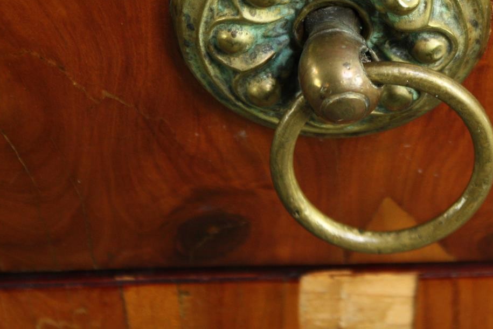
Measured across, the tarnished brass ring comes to 3 cm.
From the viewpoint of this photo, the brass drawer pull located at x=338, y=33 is 15 cm away.
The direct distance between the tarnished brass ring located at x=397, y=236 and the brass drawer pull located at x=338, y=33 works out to 3 cm.
